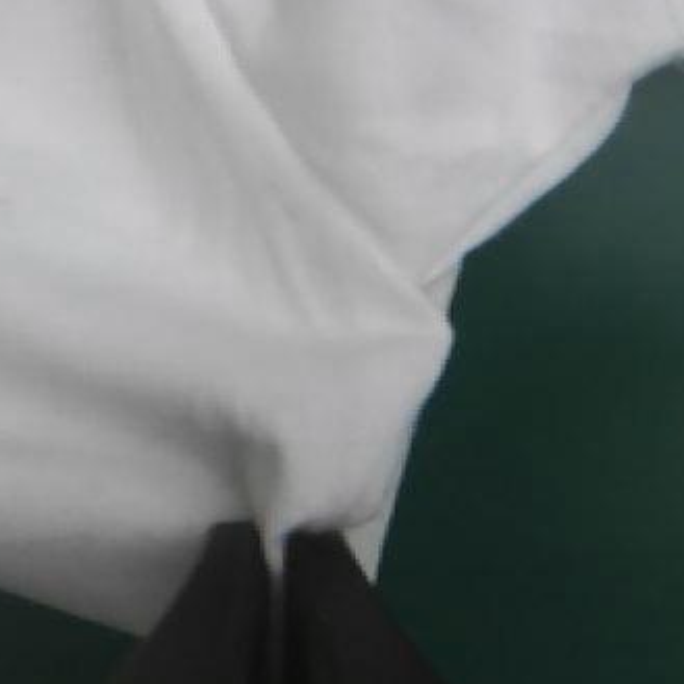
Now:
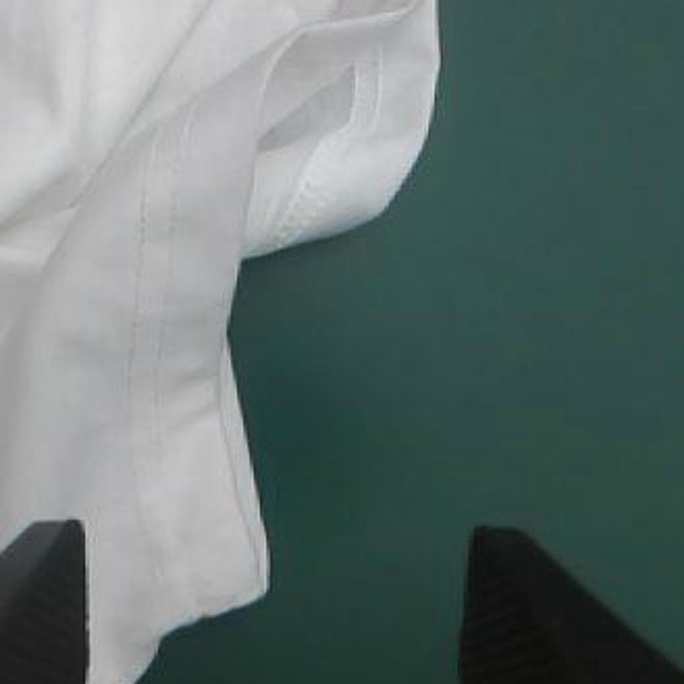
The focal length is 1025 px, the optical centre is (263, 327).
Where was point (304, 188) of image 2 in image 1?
out of view
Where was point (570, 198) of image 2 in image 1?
out of view
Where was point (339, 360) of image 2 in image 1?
out of view
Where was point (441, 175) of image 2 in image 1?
out of view
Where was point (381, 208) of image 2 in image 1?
out of view
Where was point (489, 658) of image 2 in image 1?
on the gripper
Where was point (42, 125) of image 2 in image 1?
out of view
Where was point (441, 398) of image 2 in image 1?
out of view
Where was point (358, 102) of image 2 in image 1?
out of view
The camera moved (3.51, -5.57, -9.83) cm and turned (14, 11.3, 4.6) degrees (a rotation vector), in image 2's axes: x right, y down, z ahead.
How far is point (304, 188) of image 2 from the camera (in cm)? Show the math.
Match in image 1: out of view, so can't triangulate
Depth by eye: about 24.2 cm
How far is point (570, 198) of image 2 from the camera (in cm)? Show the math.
Match in image 1: out of view, so can't triangulate
Depth by eye: about 24.7 cm
